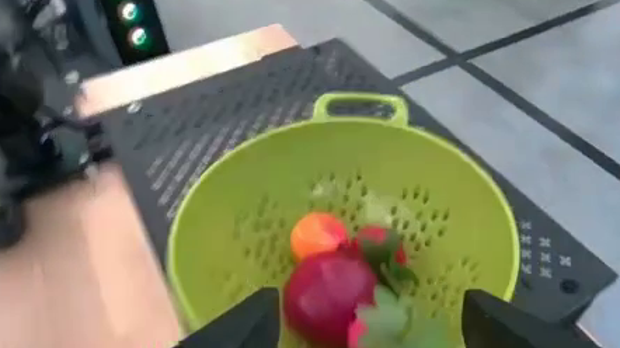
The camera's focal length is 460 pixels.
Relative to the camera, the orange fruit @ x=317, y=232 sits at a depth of 9 inches.
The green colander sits 10 inches from the camera.
